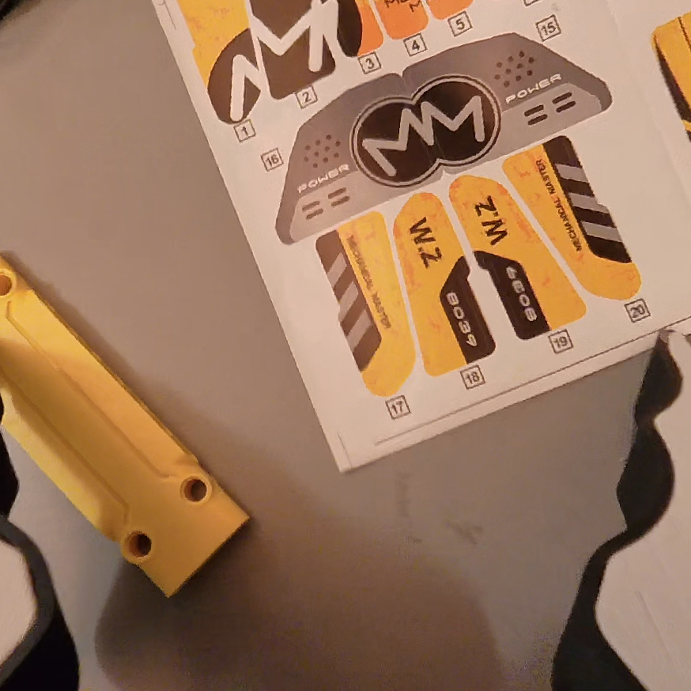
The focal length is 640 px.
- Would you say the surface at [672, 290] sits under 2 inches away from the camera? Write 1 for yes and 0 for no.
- 0
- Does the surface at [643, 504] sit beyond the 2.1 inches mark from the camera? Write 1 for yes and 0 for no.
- 1
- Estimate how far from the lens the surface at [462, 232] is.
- 5.9 inches.
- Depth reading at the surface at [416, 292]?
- 5.8 inches.
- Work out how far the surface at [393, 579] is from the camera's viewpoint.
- 5.2 inches.
